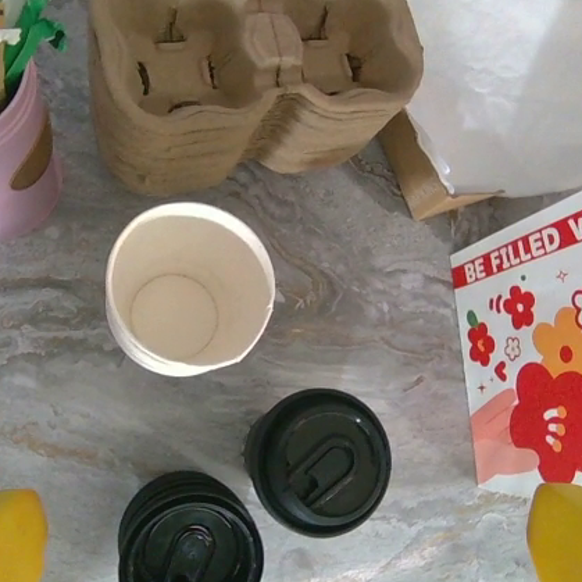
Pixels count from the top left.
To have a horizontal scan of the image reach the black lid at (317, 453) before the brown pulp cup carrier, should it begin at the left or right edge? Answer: right
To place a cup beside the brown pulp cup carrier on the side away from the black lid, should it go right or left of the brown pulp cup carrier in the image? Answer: left
